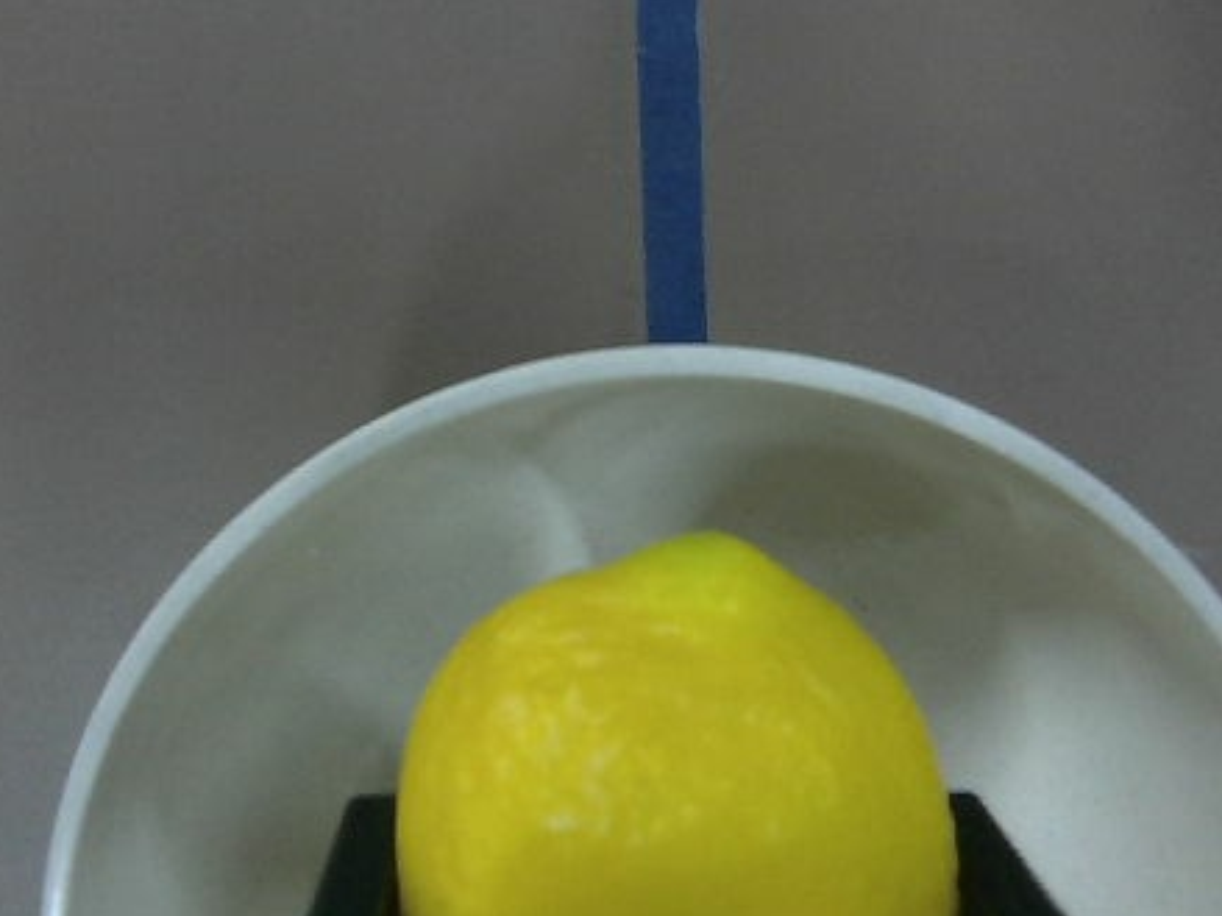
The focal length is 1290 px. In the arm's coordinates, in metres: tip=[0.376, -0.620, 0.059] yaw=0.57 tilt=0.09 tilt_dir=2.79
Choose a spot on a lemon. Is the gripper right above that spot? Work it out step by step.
Lemon: at (672, 797)
Where the gripper would land: (660, 858)
Error right in the picture ≈ 0.001 m
Error up in the picture ≈ 0.020 m
Picture right, in the arm's axes = (cos(yaw), sin(yaw)) = (cos(0.57), sin(0.57)) = (0.842, 0.540)
Picture up, in the arm's axes = (-sin(yaw), cos(yaw)) = (-0.540, 0.842)
Move = error right × picture right + error up × picture up = 0.001 × (0.842, 0.540) + 0.020 × (-0.540, 0.842) = (-0.010, 0.017) m
Goal = tip + move = (0.376, -0.620) + (-0.010, 0.017) = (0.366, -0.603) m
Distance to move = √((-0.010)² + 0.017²) = 0.01972 m
Lined up (within 0.02 m)? 0.01972 < 0.02, so yes
